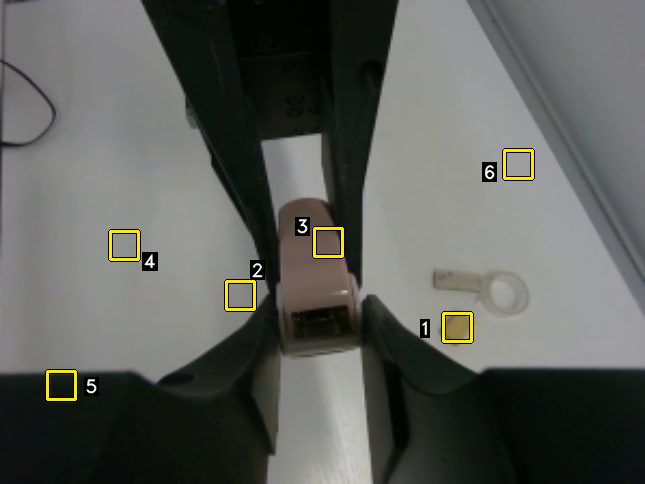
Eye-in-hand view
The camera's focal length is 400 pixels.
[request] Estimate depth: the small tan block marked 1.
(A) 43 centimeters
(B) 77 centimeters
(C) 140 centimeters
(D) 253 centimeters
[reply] A
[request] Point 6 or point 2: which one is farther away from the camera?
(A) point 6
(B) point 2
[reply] A
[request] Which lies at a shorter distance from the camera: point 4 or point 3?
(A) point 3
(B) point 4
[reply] A
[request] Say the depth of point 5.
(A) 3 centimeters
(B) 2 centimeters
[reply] A
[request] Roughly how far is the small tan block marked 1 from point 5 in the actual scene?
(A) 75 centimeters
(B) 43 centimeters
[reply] B
